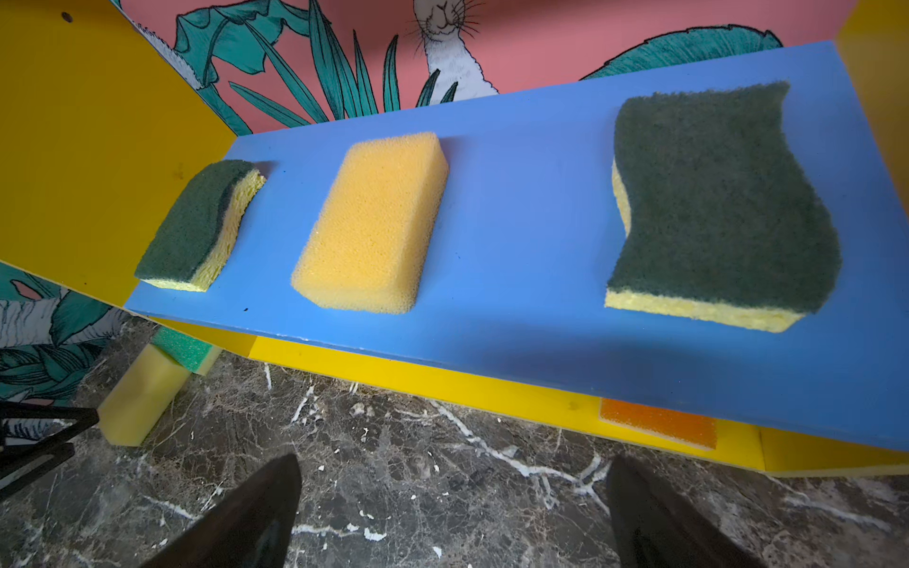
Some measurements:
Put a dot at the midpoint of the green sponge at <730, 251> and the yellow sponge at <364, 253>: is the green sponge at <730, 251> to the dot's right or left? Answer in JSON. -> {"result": "right"}
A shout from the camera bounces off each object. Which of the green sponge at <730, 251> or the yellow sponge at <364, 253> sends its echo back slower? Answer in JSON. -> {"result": "the yellow sponge"}
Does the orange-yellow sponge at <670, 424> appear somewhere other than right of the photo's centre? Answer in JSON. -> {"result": "no"}
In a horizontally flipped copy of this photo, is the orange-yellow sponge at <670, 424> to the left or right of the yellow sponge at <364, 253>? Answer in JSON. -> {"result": "left"}
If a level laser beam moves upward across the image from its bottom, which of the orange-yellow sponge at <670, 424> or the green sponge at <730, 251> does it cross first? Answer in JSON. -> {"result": "the orange-yellow sponge"}
